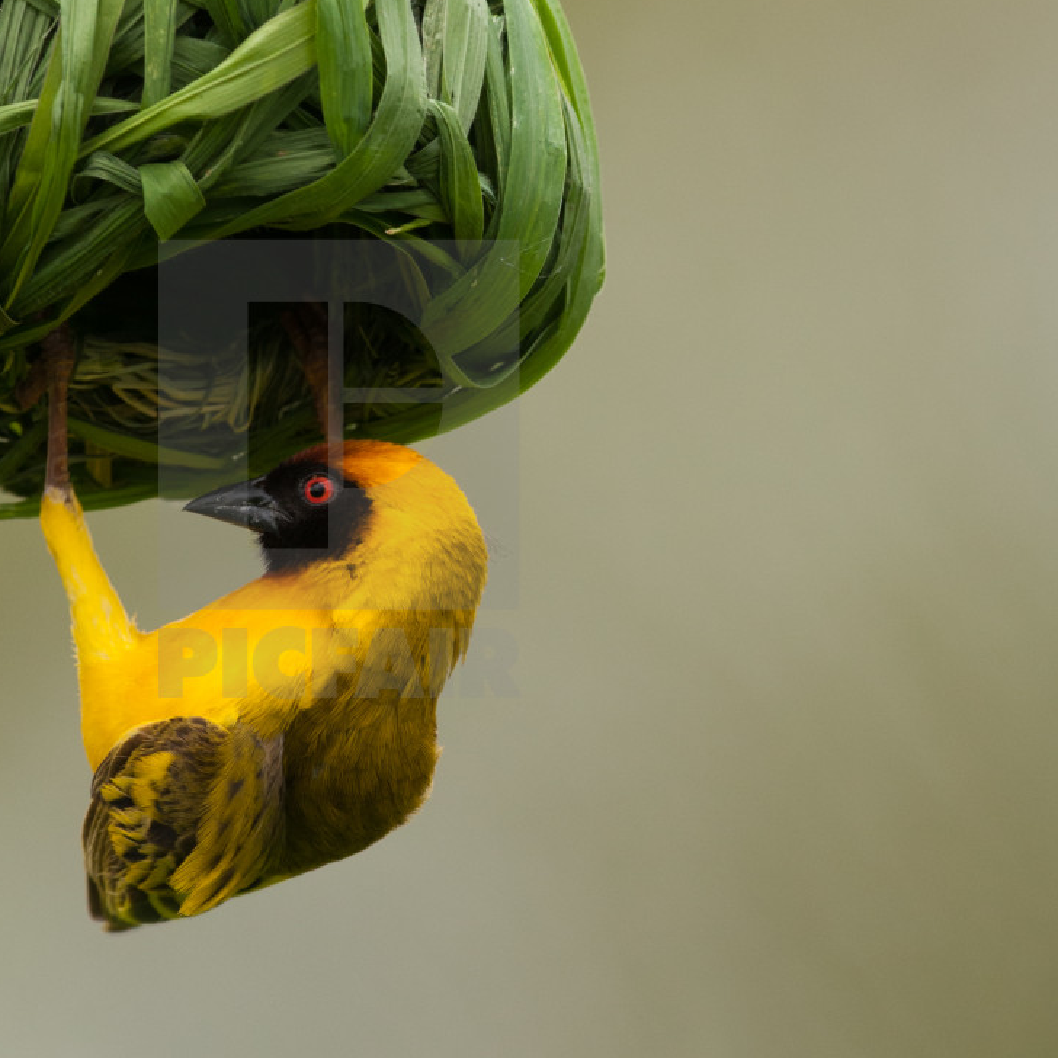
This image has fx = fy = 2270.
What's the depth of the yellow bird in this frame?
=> 0.294 m
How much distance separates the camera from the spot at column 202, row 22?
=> 0.272 m
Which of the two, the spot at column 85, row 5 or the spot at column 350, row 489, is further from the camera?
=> the spot at column 350, row 489
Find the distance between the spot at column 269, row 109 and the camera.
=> 0.267 m
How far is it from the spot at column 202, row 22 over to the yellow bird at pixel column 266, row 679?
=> 0.085 m
